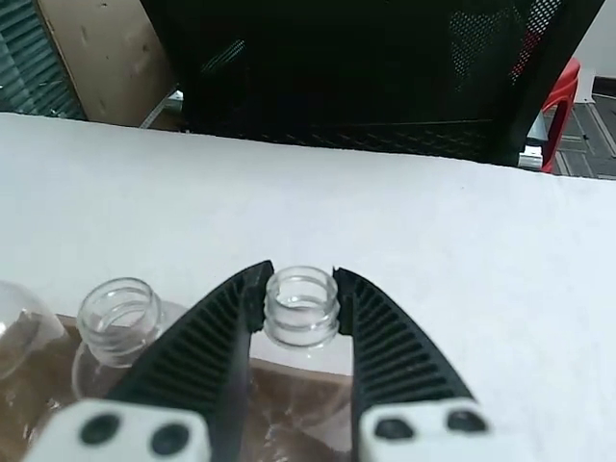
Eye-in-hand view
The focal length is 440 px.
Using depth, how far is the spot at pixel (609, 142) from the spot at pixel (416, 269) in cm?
Roughly 166.8 cm
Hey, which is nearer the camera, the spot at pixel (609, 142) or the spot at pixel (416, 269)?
The spot at pixel (416, 269)
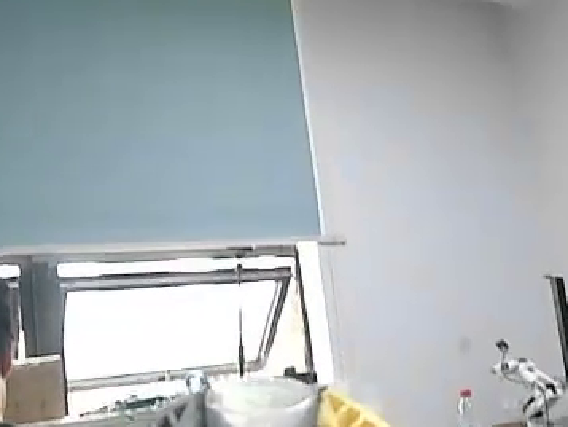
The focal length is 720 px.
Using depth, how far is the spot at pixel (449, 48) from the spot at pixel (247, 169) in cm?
Roughly 109.8 cm
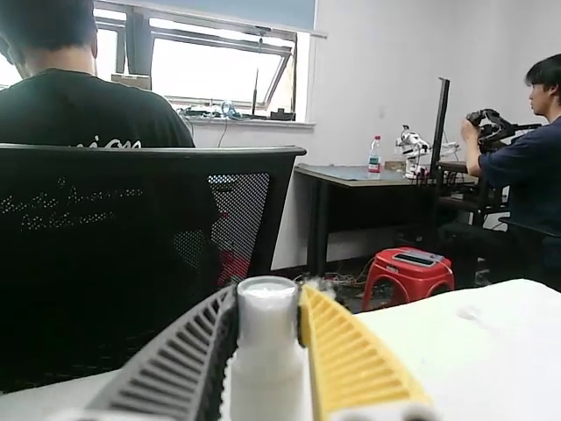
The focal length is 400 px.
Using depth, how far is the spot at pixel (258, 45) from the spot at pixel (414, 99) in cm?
Roughly 107.0 cm
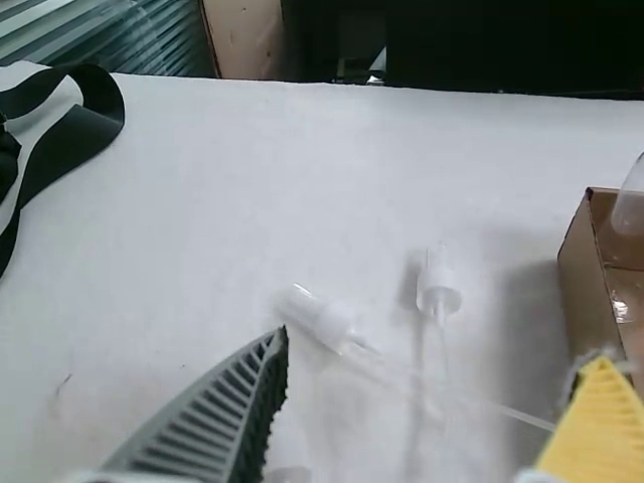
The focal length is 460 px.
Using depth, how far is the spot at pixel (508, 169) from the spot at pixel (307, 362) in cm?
Roughly 19.9 cm
